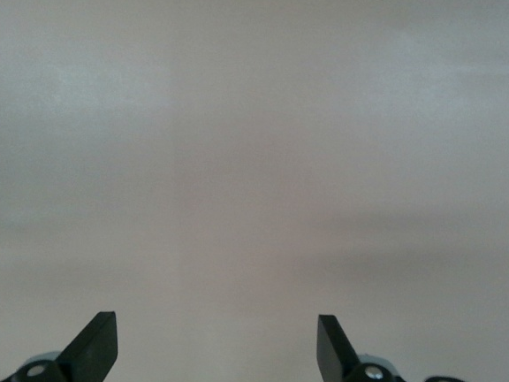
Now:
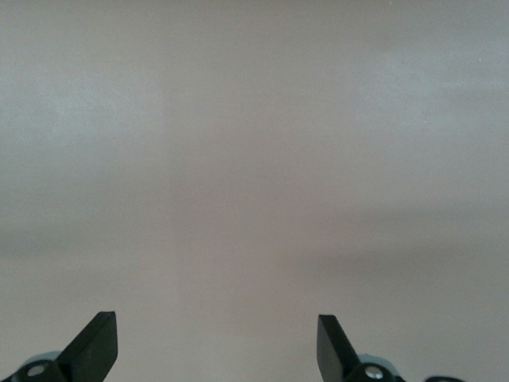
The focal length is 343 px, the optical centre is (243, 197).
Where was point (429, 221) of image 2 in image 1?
[436, 207]
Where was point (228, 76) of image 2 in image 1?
[238, 49]
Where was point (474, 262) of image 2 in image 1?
[480, 250]
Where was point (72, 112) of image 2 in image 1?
[74, 81]
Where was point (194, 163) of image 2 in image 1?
[200, 138]
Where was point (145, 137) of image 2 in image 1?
[150, 109]
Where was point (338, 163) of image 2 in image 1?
[348, 143]
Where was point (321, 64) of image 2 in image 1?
[334, 40]
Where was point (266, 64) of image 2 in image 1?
[278, 38]
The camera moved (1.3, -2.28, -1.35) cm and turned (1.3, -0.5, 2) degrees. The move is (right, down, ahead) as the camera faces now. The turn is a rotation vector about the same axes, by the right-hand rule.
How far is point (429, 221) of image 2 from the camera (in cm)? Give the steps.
Same point in image 1: (436, 207)
Lens distortion: small
With the camera's turn undone = (436, 207) rotated by (-1.3, 0.5, -2) degrees = (440, 208)
Disparity in y = 208 − 221 = -13 px
Pixels from centre = 208 − 197 = 11 px
Depth = (focal length × move down − pixels from centre × move ahead) ÷ disparity = (343 × (-2.28) − 11 × (-1.35)) ÷ (-13) = (-782.04 − (-14.85)) ÷ (-13) = -767.19 ÷ (-13) = 59.0 cm
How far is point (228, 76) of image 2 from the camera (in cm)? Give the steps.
Same point in image 1: (238, 49)
Lens distortion: small
With the camera's turn undone = (238, 49) rotated by (-1.3, 0.5, -2) degrees = (236, 58)
Disparity in y = 58 − 76 = -18 px
Pixels from centre = 58 − 197 = -139 px
Depth = (focal length × move down − pixels from centre × move ahead) ÷ disparity = (343 × (-2.28) − (-139) × (-1.35)) ÷ (-18) = (-782.04 − 187.65) ÷ (-18) = -969.69 ÷ (-18) = 53.9 cm
